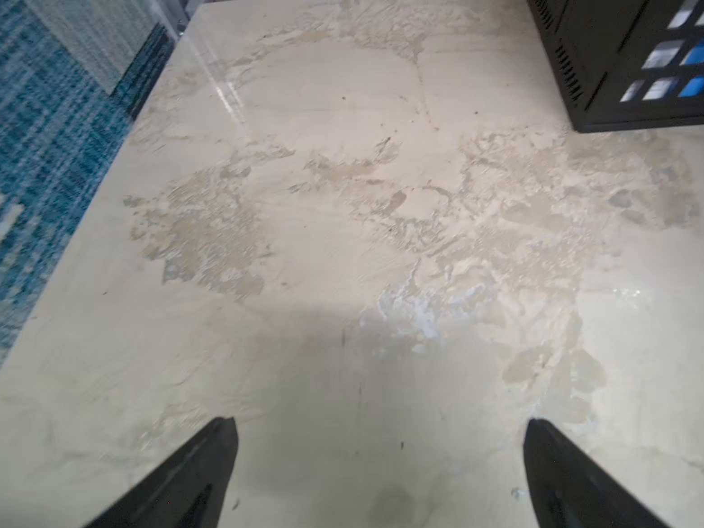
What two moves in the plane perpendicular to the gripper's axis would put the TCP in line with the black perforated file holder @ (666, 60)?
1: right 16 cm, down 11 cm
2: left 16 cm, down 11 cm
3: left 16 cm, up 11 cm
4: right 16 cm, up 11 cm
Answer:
4
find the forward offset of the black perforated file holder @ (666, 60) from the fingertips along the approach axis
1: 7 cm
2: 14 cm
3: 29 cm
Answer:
2
